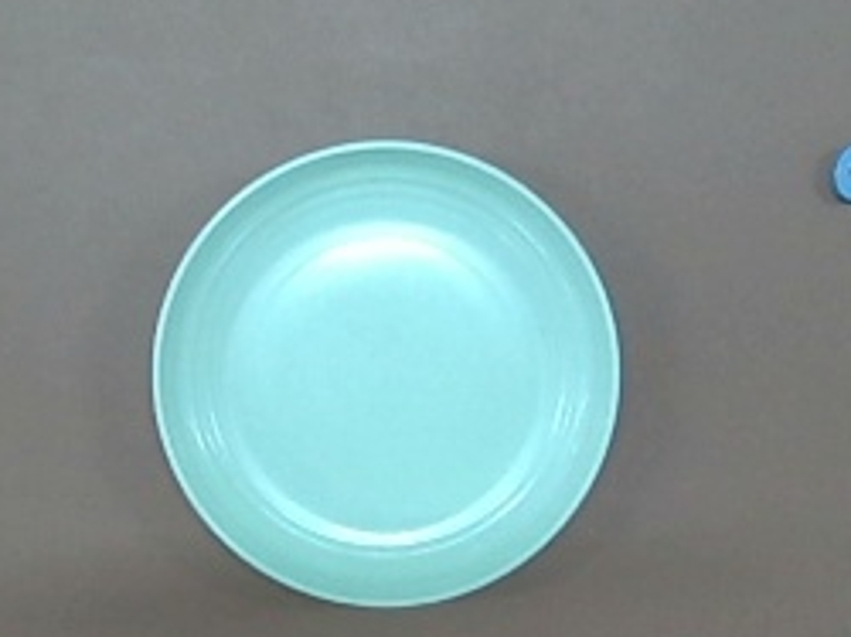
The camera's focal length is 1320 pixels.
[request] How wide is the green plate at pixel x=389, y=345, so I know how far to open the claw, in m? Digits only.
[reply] 0.197
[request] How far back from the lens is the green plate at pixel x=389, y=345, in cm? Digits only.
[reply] 57.9
